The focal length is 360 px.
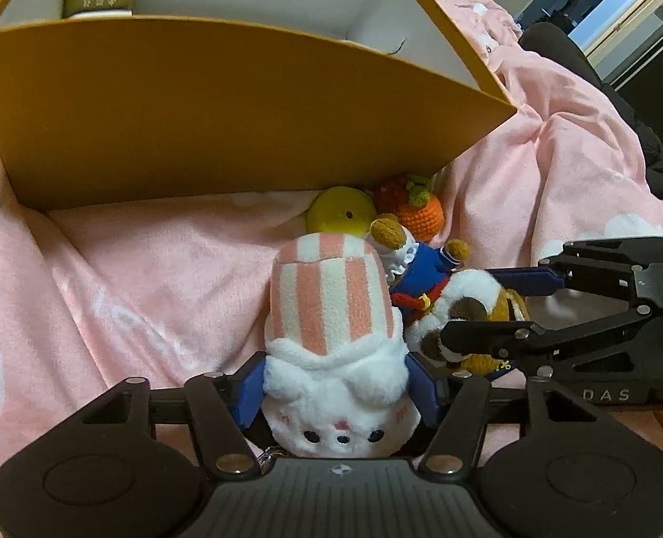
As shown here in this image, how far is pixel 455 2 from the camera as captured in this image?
70.7 centimetres

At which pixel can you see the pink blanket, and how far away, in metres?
(138, 281), 0.157 metres

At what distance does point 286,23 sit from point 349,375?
1.136ft

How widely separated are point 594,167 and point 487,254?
12.6 centimetres

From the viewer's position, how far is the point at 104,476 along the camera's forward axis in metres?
0.05

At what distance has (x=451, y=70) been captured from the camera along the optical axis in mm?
239

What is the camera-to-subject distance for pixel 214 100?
0.438ft

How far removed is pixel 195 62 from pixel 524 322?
0.18 metres

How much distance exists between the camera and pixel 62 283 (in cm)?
13.3

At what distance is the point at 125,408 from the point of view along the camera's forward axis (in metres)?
0.08

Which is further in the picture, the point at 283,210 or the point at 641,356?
the point at 283,210

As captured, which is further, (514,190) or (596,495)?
(514,190)

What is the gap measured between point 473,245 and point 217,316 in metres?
0.19

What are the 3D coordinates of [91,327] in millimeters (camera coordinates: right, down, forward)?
(-109, 26, 133)

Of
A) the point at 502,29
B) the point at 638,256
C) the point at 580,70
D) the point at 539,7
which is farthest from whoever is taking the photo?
the point at 539,7

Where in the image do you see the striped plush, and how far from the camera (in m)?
(332, 309), 0.137 m

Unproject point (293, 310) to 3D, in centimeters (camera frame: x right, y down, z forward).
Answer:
(-1.5, 1.6, 14.1)

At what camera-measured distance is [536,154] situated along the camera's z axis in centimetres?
28.2

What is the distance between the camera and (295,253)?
149mm
